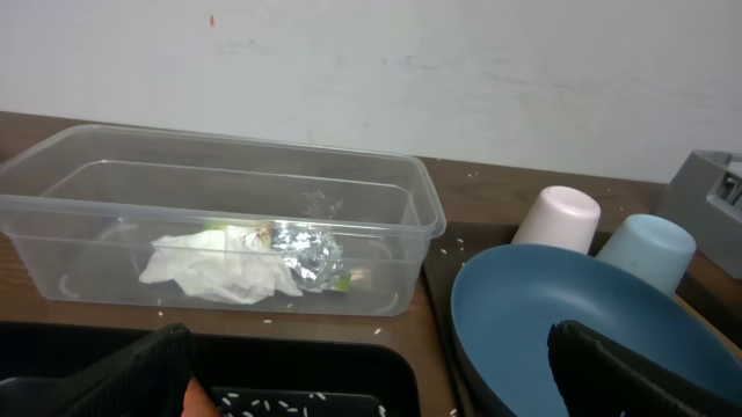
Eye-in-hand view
Suppose the white tissue at x=220, y=262 and a cup placed at the exact middle of the image trade positions. Which way does the cup travel, left or right?
left
Looking at a transparency of this image from its reverse side, is the dark-blue plate at x=529, y=285 to the left or right?
left
